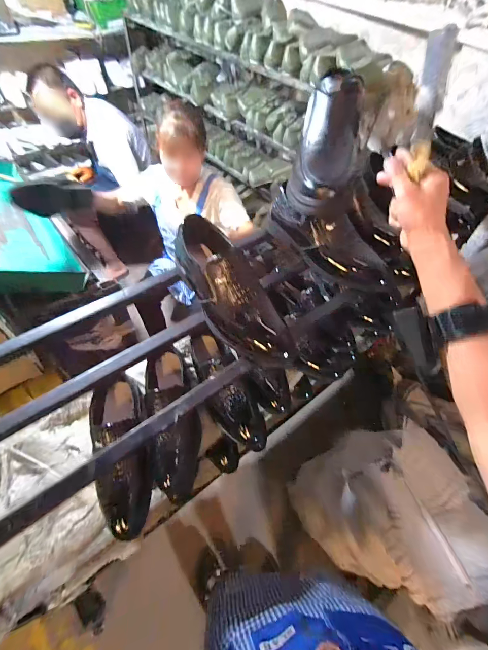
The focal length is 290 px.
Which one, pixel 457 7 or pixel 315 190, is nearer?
pixel 315 190

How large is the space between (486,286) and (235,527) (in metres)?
1.271

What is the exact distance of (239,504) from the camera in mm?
1195

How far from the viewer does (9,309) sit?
0.798 meters

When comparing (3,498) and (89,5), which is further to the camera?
(89,5)

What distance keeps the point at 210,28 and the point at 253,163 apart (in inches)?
20.43

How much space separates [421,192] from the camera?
0.331 metres

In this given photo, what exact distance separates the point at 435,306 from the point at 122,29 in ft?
7.100

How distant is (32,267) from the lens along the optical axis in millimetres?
843

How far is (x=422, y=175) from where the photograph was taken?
1.124ft

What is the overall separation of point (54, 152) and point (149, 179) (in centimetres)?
108.5

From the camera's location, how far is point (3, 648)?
0.880 metres

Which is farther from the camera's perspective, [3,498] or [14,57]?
[14,57]

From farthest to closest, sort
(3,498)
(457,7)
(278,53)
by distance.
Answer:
(278,53), (457,7), (3,498)

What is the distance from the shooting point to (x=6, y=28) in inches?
53.57

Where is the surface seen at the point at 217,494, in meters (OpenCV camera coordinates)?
(-0.111, 0.702, 1.206)

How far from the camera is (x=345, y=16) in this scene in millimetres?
1116

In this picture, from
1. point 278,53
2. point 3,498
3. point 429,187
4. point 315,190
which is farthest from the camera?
point 278,53

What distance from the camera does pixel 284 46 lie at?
1.041 metres

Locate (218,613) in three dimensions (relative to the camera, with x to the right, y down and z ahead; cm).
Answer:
(-8.5, 97.6, 98.4)

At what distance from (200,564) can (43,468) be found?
83.3 centimetres

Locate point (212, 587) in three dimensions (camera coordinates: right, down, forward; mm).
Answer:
(-109, 920, 1018)

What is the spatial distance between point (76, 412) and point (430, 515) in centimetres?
92.6
